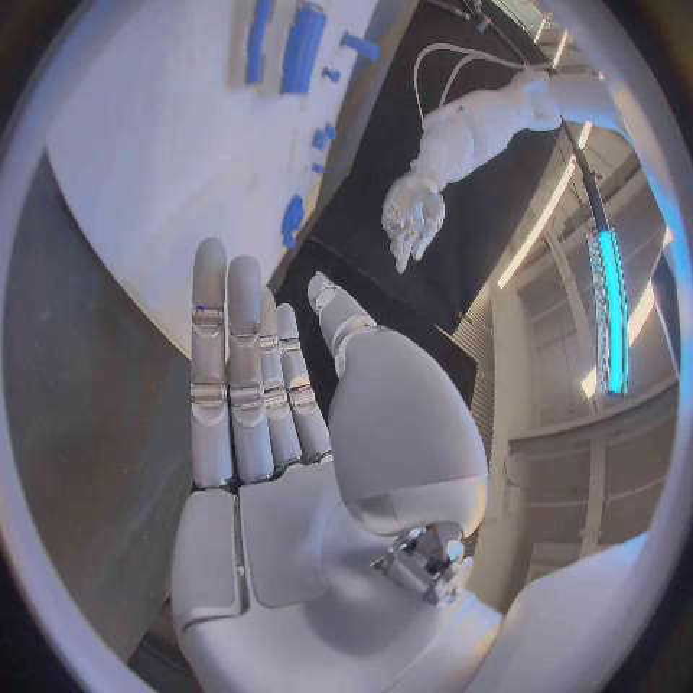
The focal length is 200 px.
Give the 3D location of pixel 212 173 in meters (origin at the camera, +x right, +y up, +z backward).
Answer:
(-0.088, 0.095, -0.097)

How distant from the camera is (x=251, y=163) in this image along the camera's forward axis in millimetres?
129

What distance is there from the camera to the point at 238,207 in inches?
5.67

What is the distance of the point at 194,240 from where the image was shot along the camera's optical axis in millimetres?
110

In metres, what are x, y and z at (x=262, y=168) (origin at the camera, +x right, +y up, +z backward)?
(-0.074, 0.135, -0.146)

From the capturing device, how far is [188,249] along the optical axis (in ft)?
0.356

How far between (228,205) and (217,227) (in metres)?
0.018

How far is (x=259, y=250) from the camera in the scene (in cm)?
22.3

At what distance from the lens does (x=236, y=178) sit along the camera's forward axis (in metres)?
0.122

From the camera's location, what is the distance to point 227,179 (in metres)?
0.113

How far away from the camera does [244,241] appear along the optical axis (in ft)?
0.595

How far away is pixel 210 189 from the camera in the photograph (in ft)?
0.335

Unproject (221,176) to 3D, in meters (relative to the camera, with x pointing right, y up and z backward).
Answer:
(-0.087, 0.099, -0.106)
